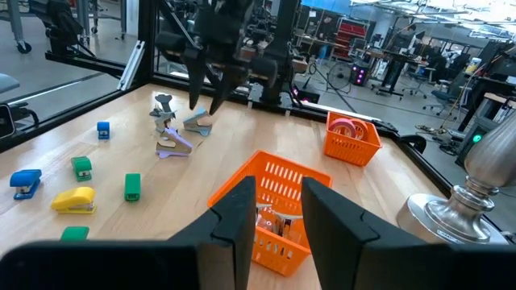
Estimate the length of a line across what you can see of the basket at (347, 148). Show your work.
True size ~ 10.3 cm
Opposite edges: (327, 133), (378, 148)
Size in the image = sqrt((378 - 327)**2 + (148 - 133)**2) = 53 px
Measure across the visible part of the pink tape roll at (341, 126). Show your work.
True size ~ 5.8 cm
Opposite edges: (330, 122), (355, 130)
Size in the image = sqrt((355 - 330)**2 + (130 - 122)**2) = 26 px
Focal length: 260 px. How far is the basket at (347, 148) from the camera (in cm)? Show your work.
Distance from the camera = focal length * true size / size in the image = 260 * 10.3 / 53 = 50.5 cm
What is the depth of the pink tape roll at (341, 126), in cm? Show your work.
Distance from the camera = focal length * true size / size in the image = 260 * 5.8 / 26 = 58.0 cm
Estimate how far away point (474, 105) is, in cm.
342.3
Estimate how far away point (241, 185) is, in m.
0.093
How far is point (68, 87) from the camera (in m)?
2.390
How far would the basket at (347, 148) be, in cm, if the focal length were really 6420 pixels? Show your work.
Distance from the camera = focal length * true size / size in the image = 6420 * 10.3 / 53 = 1247.7 cm
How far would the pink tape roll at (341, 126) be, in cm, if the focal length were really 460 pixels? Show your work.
Distance from the camera = focal length * true size / size in the image = 460 * 5.8 / 26 = 102.6 cm
